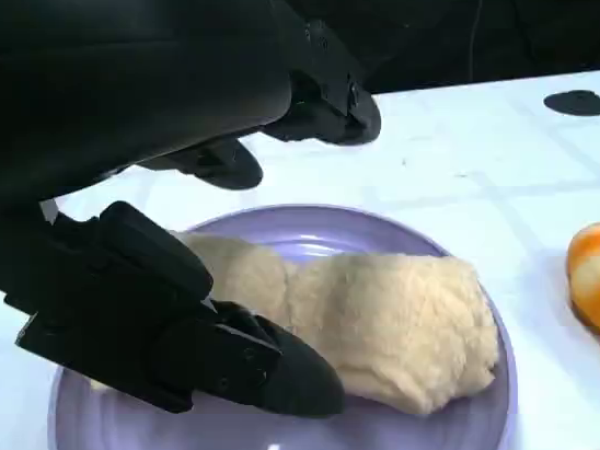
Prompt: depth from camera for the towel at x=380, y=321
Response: 6.4 inches

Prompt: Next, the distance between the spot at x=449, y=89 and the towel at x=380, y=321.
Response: 15.3 inches

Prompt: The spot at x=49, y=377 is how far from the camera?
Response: 8.7 inches

